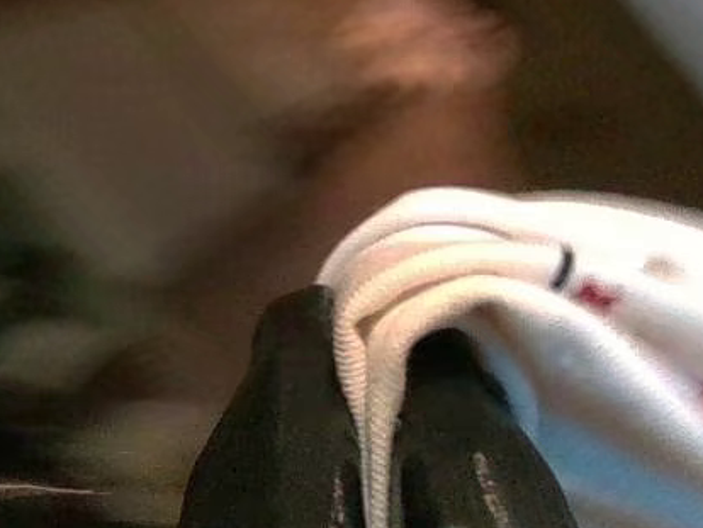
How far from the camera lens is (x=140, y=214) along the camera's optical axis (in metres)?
0.783

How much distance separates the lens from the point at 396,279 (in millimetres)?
75

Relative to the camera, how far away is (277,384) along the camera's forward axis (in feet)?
0.225

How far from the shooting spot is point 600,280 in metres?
0.078

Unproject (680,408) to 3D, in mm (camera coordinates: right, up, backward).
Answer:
(34, -15, -75)

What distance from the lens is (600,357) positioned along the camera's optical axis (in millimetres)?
72

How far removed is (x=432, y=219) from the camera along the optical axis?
0.289 feet

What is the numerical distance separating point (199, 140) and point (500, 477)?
791 millimetres

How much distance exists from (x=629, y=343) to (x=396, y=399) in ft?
0.087

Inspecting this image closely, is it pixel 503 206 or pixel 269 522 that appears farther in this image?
pixel 503 206

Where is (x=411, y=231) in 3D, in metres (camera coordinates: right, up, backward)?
(0.007, 0.004, -0.084)

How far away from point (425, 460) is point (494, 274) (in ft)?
0.076

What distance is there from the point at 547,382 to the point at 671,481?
1.8 cm

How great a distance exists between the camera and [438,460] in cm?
6.3

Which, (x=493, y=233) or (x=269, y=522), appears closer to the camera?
(x=269, y=522)

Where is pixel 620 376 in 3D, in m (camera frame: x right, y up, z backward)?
(0.027, -0.011, -0.073)

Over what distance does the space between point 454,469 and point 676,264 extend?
41 millimetres

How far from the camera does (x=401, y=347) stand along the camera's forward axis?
6.9cm

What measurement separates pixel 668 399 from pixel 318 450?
3.7 cm

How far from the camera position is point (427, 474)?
0.062m
